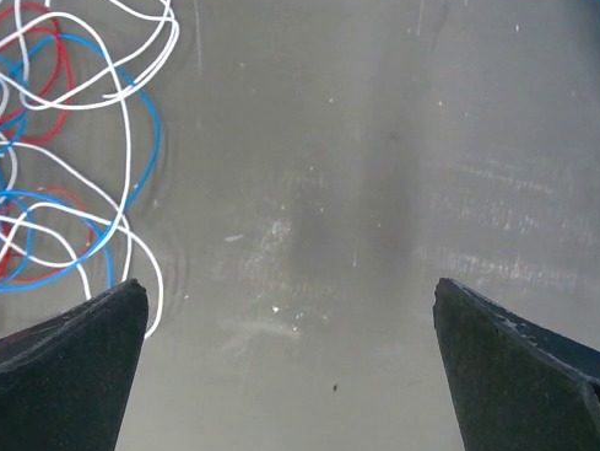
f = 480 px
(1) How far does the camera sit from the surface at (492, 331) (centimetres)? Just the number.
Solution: 10.6
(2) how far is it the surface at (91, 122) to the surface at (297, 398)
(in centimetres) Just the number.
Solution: 20.7
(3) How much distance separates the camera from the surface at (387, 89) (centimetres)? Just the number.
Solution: 25.7
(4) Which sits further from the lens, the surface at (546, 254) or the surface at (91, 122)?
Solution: surface at (91, 122)
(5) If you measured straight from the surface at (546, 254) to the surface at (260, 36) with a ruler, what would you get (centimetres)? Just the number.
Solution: 19.4
